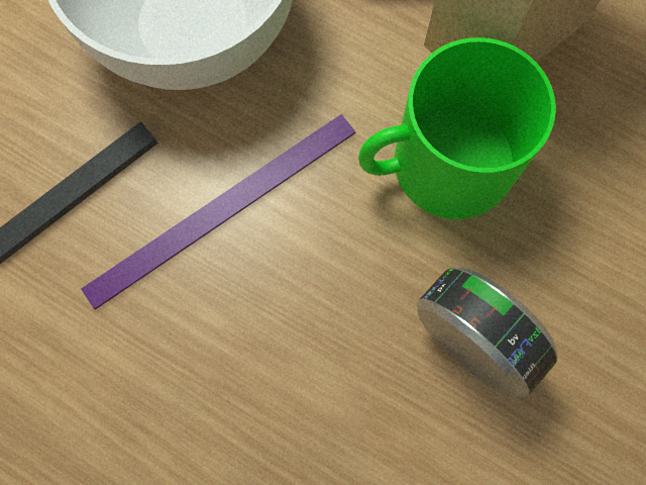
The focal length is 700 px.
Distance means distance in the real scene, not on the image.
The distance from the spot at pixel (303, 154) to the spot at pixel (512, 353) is 8.1 inches.
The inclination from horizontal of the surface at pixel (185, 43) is 0 degrees.
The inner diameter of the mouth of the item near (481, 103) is 3.2 inches.
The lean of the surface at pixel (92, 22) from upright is 30 degrees.
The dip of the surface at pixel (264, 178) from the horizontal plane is 0 degrees.
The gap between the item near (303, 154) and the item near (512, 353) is 5.0 inches.
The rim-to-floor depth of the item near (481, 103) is 3.5 inches.
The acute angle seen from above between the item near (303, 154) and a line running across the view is 36 degrees.
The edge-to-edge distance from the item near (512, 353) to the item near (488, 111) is 1.8 inches.
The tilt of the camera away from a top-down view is 15 degrees.
